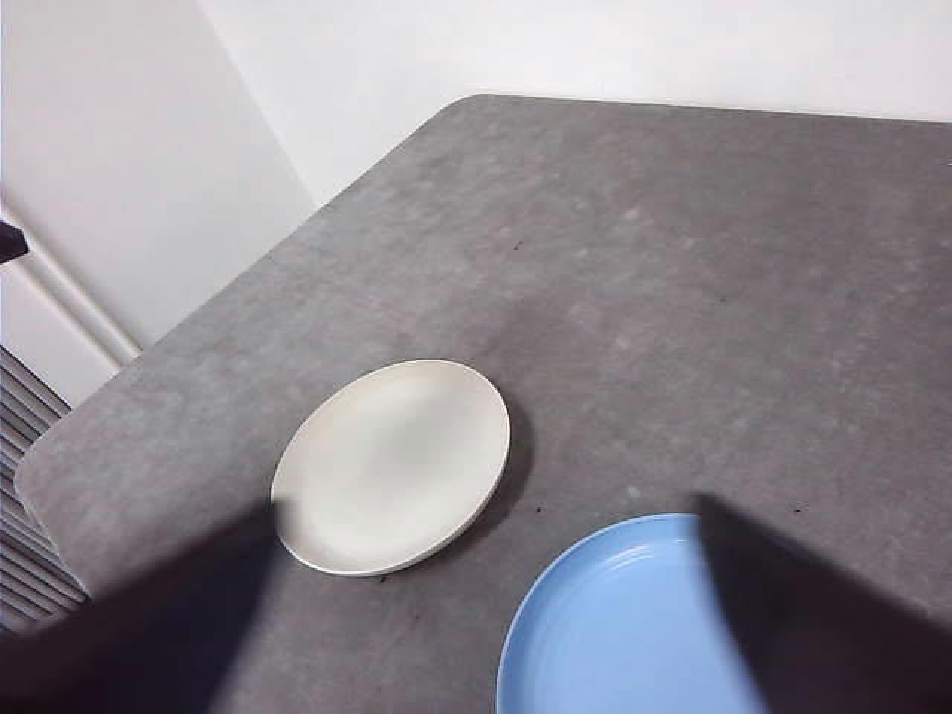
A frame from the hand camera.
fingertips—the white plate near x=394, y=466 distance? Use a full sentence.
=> The gap between the jaw tips and the white plate near x=394, y=466 is about 17.2 inches.
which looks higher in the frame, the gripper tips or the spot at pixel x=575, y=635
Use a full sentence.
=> In the frame, the gripper tips appear higher than the spot at pixel x=575, y=635.
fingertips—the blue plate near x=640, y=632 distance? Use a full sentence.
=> The gap between the jaw tips and the blue plate near x=640, y=632 is about 12.3 inches.
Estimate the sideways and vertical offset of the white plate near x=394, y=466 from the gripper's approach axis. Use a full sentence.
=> To line the gripper up with the white plate near x=394, y=466 in its own frame, it should move 3.0 inches left and 8.3 inches down.
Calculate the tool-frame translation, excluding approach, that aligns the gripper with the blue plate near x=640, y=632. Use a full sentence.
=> The in-plane displacement from the gripper axis to the blue plate near x=640, y=632 amounts to 3.5 inches right and 8.7 inches down.
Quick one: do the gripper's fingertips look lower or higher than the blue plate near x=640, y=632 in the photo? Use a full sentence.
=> The gripper's fingertips are higher in the photo.
